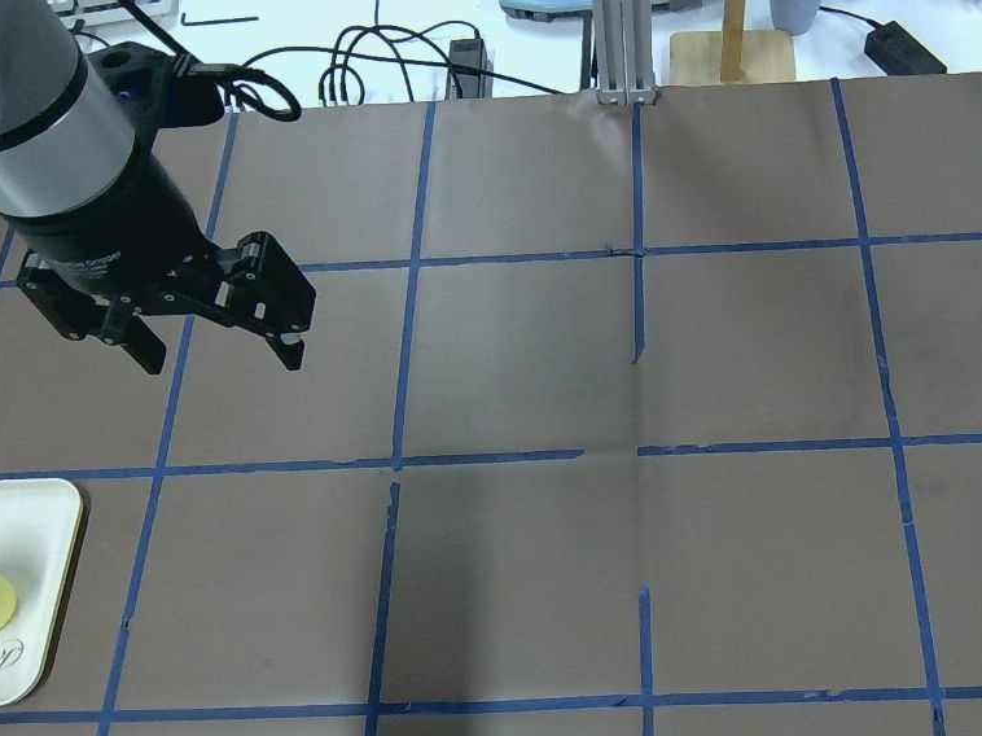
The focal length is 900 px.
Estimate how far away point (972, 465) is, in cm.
85.9
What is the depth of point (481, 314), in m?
0.96
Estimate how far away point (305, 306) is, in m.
0.53
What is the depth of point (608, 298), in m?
0.96
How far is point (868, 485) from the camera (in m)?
0.86
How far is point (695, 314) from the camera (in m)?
0.95
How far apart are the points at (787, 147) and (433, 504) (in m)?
0.57
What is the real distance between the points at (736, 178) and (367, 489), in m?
0.53
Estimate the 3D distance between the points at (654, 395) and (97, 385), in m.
0.58
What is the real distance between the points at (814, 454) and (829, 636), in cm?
17.7
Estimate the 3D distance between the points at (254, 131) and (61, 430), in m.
0.42
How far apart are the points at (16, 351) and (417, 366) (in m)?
0.45
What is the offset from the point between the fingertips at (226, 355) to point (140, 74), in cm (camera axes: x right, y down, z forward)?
0.7, -13.0, -11.7
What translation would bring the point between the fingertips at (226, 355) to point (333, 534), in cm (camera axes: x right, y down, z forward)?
-2.2, 13.7, 28.7
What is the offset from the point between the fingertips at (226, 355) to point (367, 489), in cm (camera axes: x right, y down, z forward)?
0.5, 9.4, 30.5
